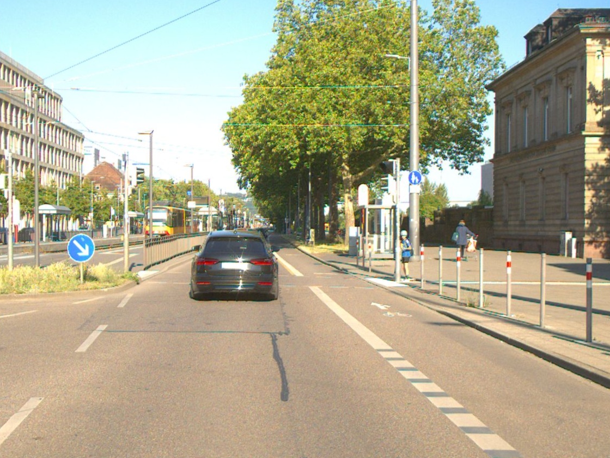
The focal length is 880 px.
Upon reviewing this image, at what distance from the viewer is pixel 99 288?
62.9ft

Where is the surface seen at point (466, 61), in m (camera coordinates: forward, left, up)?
(57.60, -10.42, 10.33)

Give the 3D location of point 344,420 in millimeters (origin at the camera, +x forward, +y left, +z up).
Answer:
(7333, -323, -1509)

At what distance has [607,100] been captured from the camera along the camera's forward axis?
3986 cm

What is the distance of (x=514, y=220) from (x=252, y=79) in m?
24.3

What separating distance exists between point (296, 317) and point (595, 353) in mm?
5884

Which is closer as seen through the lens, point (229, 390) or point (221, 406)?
point (221, 406)

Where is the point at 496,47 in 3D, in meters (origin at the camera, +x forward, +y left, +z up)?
(57.81, -12.37, 11.21)

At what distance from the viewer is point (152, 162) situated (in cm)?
3153

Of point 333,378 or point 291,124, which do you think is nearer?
point 333,378

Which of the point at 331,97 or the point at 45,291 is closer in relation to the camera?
the point at 45,291

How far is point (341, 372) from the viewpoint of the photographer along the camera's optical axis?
32.2 feet

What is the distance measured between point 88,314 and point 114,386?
7.08m

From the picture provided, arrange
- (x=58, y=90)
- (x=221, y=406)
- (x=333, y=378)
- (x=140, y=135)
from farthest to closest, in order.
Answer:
(x=58, y=90) > (x=140, y=135) > (x=333, y=378) > (x=221, y=406)

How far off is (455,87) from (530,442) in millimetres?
50004

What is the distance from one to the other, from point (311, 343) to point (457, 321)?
13.6 ft

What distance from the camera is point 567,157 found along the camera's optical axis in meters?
42.1

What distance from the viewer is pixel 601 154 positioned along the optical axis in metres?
39.8

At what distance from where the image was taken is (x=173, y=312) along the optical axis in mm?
16107

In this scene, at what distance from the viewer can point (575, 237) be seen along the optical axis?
134ft

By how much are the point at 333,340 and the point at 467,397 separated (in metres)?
4.23

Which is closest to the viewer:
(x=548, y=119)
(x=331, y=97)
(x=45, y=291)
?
(x=45, y=291)

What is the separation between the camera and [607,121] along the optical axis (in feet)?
131
